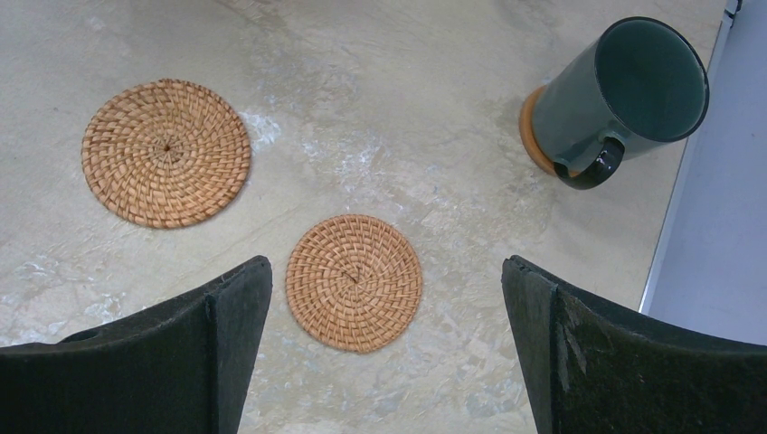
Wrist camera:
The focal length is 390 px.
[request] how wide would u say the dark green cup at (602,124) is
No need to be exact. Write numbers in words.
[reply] Eight centimetres
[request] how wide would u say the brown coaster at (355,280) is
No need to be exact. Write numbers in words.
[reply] Ten centimetres
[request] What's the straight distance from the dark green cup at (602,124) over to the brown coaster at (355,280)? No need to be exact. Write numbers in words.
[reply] Twenty centimetres
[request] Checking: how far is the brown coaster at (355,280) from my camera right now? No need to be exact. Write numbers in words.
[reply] Twenty-eight centimetres
